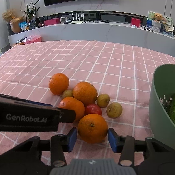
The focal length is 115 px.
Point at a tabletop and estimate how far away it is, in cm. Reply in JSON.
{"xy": [110, 61], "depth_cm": 33.3}
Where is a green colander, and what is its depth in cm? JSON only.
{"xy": [165, 98], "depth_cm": 21.7}
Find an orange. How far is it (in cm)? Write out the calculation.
Location: (92, 128)
Opposite edges: (92, 113), (92, 143)
Size in pixels = 143 - 113 = 30 px
True size: about 4.2 cm
Depth = focal length * true size / size in pixels = 115 * 4.2 / 30 = 16.1 cm
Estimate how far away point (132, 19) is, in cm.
123.9
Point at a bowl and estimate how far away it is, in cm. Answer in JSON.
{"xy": [155, 98], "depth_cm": 12.3}
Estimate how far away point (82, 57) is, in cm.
35.1
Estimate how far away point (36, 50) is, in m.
0.443
